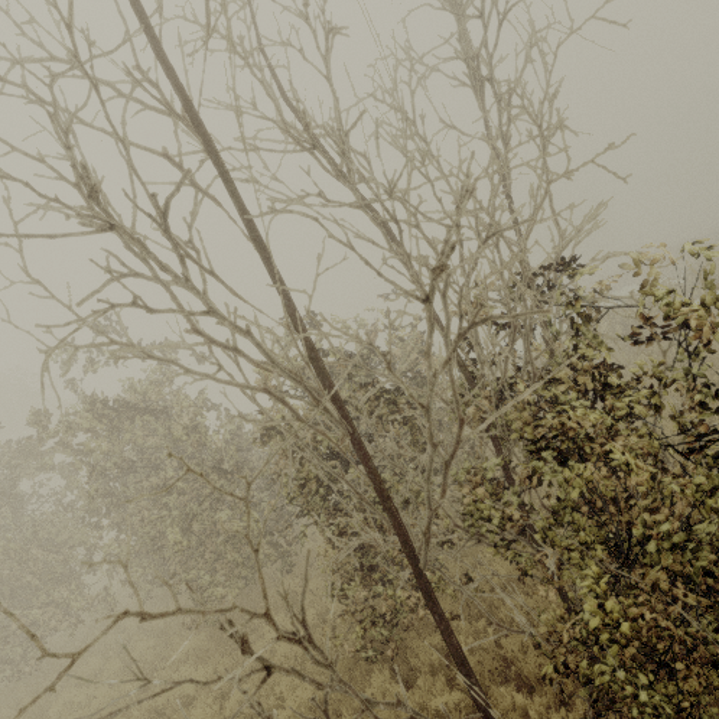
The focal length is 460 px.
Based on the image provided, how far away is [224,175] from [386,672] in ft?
20.5

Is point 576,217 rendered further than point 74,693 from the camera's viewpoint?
Yes

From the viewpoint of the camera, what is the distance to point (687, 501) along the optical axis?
3.01m

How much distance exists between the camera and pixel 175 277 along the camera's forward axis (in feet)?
10.2

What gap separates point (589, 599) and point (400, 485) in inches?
155

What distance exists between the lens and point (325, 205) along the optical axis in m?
4.05

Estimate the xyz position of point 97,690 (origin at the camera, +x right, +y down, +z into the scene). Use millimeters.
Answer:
(-5386, 6808, 9333)

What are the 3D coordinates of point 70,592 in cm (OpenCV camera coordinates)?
(-713, 574, 1123)

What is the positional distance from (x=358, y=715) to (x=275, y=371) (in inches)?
96.9

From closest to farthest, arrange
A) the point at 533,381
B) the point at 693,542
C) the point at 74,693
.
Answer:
the point at 693,542 → the point at 533,381 → the point at 74,693

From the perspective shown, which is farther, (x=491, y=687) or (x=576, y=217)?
(x=576, y=217)

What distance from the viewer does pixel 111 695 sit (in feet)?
28.4

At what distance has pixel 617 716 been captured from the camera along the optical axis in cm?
428

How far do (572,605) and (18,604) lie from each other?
1417 centimetres

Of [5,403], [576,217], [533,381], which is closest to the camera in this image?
[533,381]

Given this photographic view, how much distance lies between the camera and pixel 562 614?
141 inches

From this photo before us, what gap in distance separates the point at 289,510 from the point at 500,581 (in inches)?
220

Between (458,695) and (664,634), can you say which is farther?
(458,695)

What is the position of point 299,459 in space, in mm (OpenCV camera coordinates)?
(-794, 1328, 6066)

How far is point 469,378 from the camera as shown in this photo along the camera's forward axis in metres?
4.60

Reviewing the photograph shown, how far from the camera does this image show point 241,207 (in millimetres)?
3704
